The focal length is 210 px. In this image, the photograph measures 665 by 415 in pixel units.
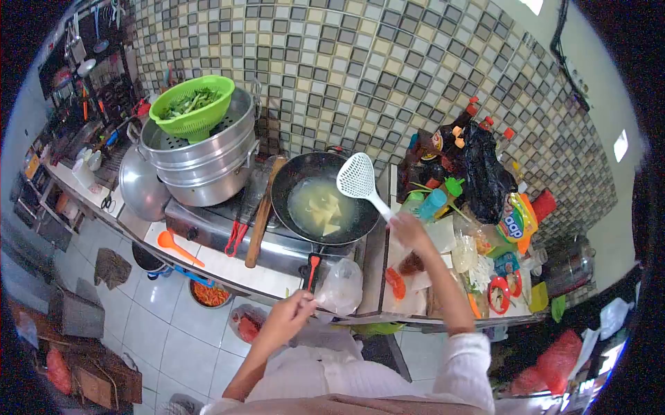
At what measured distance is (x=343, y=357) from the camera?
42.7cm

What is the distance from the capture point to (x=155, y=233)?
25.75 inches

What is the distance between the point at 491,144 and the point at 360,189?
1.394ft

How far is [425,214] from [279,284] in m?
0.519

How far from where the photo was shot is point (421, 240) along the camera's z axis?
37.8 cm

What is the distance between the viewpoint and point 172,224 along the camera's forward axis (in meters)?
0.659

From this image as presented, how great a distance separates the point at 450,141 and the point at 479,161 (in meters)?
0.113

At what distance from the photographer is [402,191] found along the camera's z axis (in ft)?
2.497

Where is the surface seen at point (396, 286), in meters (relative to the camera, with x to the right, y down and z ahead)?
(0.204, 0.203, 0.551)

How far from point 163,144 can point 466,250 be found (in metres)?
1.007

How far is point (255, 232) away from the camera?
63.9 centimetres

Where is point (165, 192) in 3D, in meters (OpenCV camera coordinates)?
(-0.594, -0.080, 0.634)

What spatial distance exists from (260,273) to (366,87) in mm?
697

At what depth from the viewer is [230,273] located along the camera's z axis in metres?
0.683

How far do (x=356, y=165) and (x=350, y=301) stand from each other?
0.409 metres

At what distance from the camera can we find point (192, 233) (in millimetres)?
661

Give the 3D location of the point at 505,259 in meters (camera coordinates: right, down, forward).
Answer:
(0.752, 0.190, 0.630)

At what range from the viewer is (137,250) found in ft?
3.358
